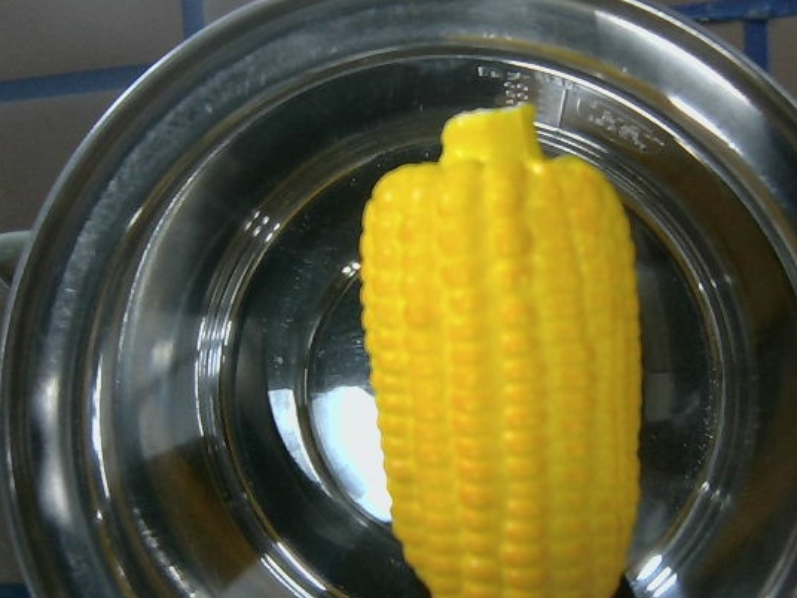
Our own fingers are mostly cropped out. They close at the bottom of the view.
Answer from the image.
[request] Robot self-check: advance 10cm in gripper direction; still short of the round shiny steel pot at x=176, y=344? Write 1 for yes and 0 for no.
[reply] 0
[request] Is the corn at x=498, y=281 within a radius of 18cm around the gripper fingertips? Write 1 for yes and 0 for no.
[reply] 1
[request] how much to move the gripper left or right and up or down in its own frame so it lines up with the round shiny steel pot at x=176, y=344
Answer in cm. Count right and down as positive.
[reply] -11, -5
